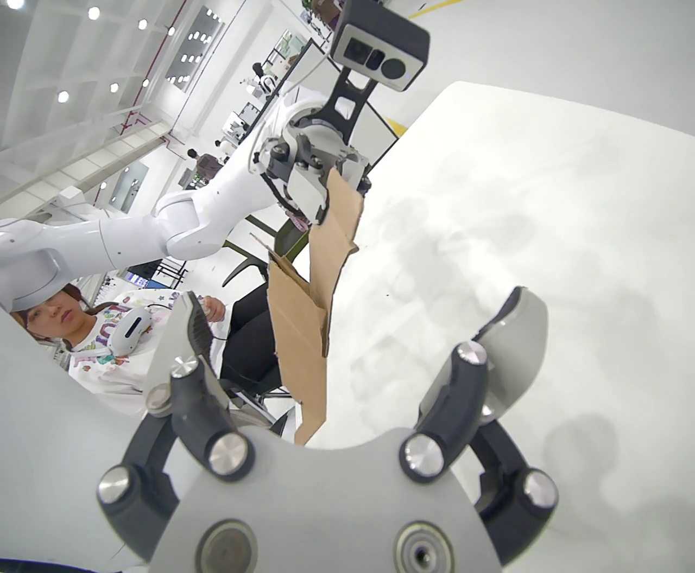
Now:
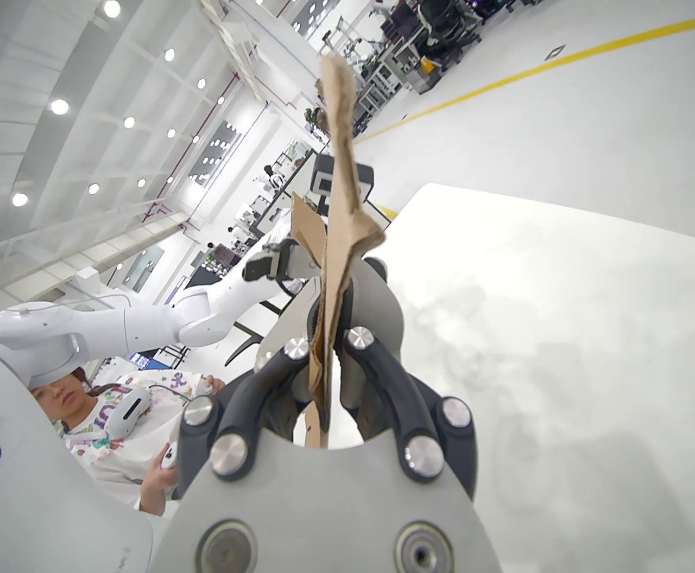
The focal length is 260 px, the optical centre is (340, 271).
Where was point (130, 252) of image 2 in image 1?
[111, 168]
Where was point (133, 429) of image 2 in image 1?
[136, 346]
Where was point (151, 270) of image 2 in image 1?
[137, 189]
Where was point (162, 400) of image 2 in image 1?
[163, 318]
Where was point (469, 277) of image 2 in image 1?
[502, 193]
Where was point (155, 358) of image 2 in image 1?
[154, 279]
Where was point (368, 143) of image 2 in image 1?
hidden
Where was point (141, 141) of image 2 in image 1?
[109, 36]
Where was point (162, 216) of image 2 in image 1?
[141, 127]
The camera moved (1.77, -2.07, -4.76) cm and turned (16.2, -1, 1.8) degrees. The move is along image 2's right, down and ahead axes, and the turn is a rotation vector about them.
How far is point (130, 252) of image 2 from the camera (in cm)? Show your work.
Match in image 1: (111, 168)
Lens distortion: too large to triangulate
Estimated depth ≈ 511.0 cm
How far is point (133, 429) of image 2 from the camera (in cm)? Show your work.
Match in image 1: (136, 346)
Lens distortion: too large to triangulate
Estimated depth ≈ 72.8 cm
